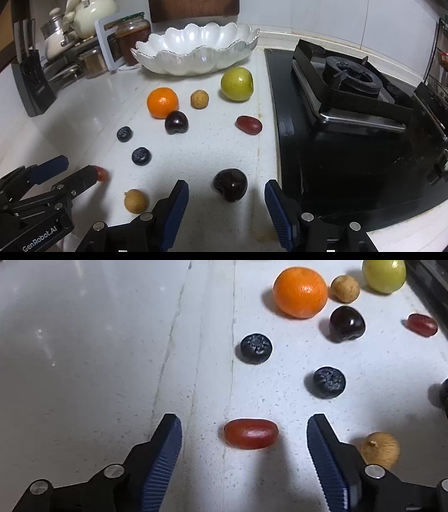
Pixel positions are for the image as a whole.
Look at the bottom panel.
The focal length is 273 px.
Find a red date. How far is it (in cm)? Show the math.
Location: (251, 432)
Edge pixels: (223, 434), (278, 434)
Apparent size = 278 - 223 = 55 px
Physical size ~ 3.0 cm
Depth = focal length * physical size / apparent size = 273 * 3.0 / 55 = 14.9 cm
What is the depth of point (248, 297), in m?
0.246
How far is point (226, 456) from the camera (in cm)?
14.3
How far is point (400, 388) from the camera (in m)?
0.176
